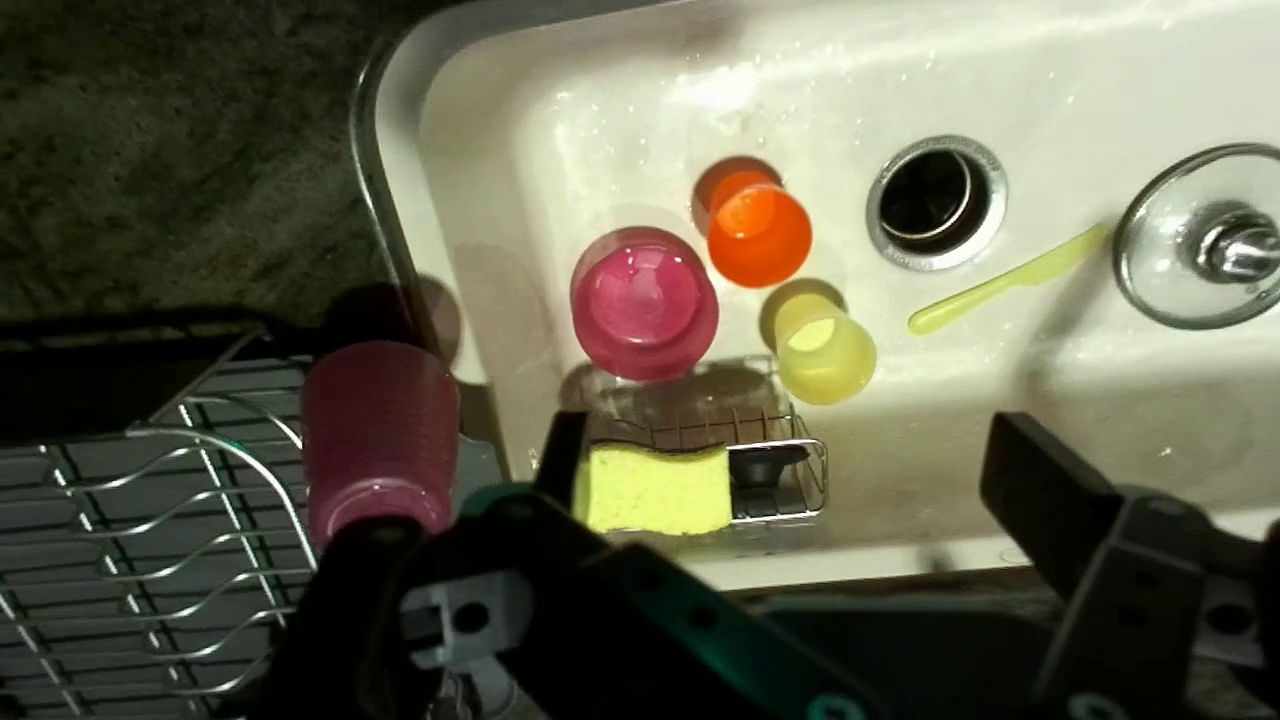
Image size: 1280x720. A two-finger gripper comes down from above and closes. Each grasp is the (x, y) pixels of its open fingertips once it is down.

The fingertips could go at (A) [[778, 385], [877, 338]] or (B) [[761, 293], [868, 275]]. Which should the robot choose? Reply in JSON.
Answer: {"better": "A", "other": "slips"}

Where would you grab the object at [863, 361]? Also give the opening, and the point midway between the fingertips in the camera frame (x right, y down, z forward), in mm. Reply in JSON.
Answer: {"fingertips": [[767, 362], [870, 321]], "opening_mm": 90, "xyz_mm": [145, -17, 614]}

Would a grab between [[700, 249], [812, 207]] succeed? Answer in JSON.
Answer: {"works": true}

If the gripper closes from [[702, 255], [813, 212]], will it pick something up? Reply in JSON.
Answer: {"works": true}

